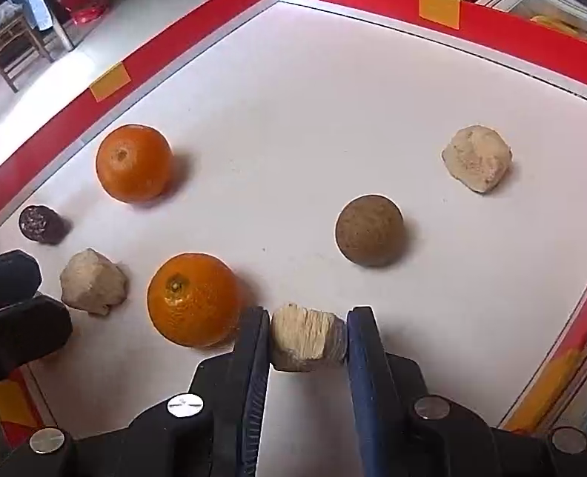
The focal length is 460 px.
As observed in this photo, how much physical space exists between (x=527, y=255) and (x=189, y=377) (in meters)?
0.122

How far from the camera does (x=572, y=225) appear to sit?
0.139 metres

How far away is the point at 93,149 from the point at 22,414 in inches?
6.25

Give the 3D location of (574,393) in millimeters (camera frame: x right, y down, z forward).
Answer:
(85, 49, 114)

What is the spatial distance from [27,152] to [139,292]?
0.417 ft

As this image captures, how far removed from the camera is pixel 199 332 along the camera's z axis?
0.138m

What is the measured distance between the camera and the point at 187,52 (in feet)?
0.870

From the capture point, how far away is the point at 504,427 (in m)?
0.107

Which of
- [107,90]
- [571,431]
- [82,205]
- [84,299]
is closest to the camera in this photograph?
[571,431]

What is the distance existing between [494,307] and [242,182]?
0.371 ft

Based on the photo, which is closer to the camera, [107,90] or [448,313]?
[448,313]

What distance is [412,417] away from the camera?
76 millimetres

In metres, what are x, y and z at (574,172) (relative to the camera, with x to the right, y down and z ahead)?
(0.108, -0.024, 0.150)

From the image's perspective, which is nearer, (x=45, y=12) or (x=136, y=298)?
(x=136, y=298)

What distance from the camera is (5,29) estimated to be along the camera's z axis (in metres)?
2.611

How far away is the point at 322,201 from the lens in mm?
175

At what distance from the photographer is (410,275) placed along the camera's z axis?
14.8cm

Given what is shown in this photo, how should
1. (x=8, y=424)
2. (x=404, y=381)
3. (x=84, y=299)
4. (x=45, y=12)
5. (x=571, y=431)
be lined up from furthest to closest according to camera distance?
(x=45, y=12) → (x=84, y=299) → (x=8, y=424) → (x=404, y=381) → (x=571, y=431)

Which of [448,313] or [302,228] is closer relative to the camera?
[448,313]

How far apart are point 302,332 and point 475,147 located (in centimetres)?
9.1

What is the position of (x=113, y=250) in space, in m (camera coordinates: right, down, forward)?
(-0.079, 0.006, 0.191)

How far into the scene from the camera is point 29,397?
0.503 feet
